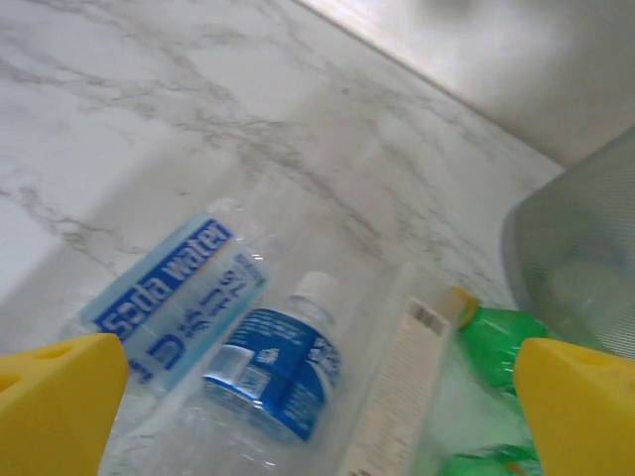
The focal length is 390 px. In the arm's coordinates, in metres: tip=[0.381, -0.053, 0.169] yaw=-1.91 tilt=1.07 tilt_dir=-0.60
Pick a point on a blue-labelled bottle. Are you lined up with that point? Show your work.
Blue-labelled bottle: pixel (273, 372)
Going straight down, the gripper lands at: (216, 399)
Error right in the picture ≈ 0.022 m
Error up in the picture ≈ 0.011 m
Picture right, in the arm's axes = (cos(yaw), sin(yaw)) = (cos(-1.91), sin(-1.91)) = (-0.333, -0.943)
Picture up, in the arm's axes = (-sin(yaw), cos(yaw)) = (0.943, -0.333)
Move = error right × picture right + error up × picture up = 0.022 × (-0.333, -0.943) + 0.011 × (0.943, -0.333) = (0.003, -0.024) m
Goal = tip + move = (0.381, -0.053) + (0.003, -0.024) = (0.384, -0.077) m
Length of the move = √(0.003² + (-0.024)²) = 0.024 m
Lined up (within 0.02 m)? 0.024 ≥ 0.02, so no
